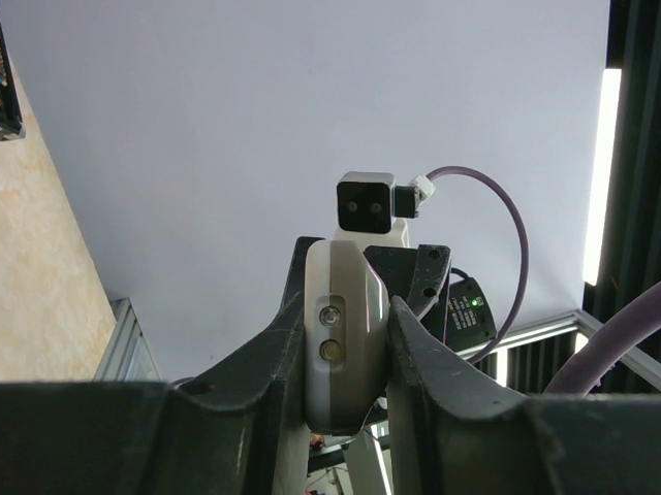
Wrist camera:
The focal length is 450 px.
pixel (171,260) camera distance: 30.1 inches
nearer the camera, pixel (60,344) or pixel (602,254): Pixel (60,344)
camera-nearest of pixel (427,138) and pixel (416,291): Pixel (416,291)
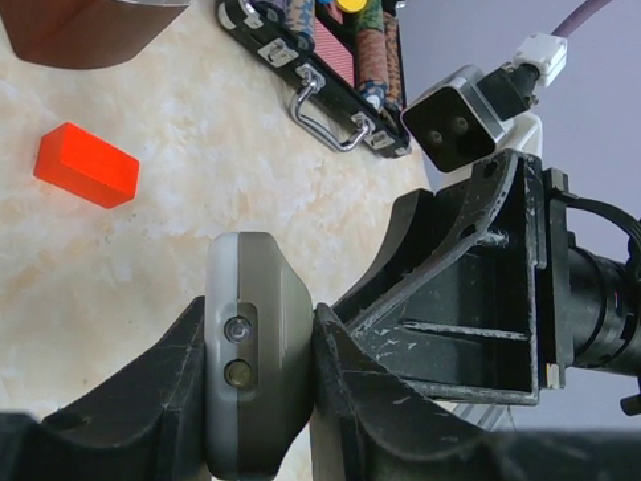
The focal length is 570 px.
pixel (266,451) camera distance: 4.1 inches
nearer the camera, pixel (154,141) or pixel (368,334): Pixel (368,334)
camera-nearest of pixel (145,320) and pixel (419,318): Pixel (419,318)
